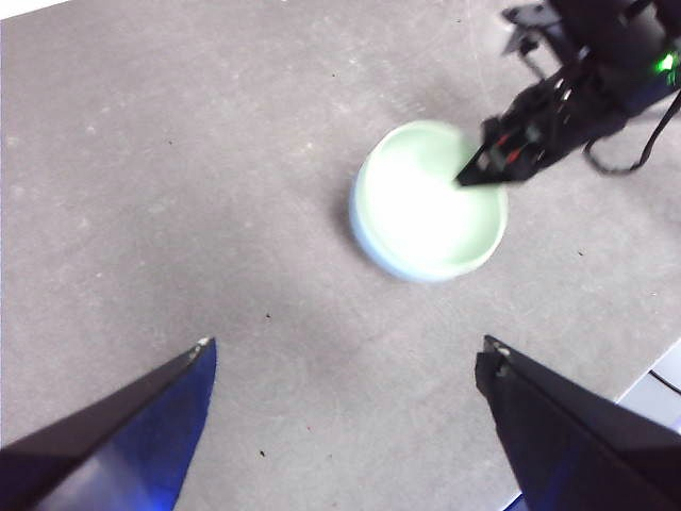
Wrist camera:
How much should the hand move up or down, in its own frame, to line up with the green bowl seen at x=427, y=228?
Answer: The gripper should go 6.8 cm down.
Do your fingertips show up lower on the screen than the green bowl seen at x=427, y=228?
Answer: Yes.
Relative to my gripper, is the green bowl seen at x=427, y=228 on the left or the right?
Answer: Pretty sure it's right.
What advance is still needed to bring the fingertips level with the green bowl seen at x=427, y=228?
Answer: The green bowl seen at x=427, y=228: 33.8 cm.
